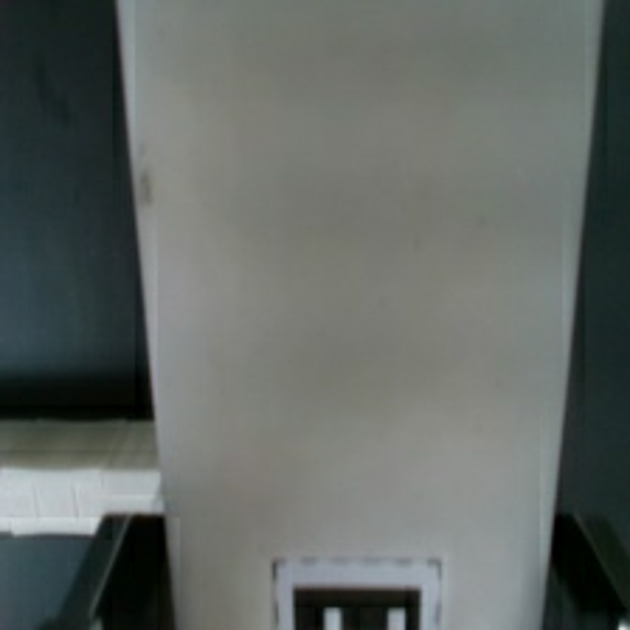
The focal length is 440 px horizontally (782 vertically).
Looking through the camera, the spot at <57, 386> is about 0.228 metres away.
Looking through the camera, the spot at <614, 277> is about 0.217 metres away.
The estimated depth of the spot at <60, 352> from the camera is 0.226 metres.
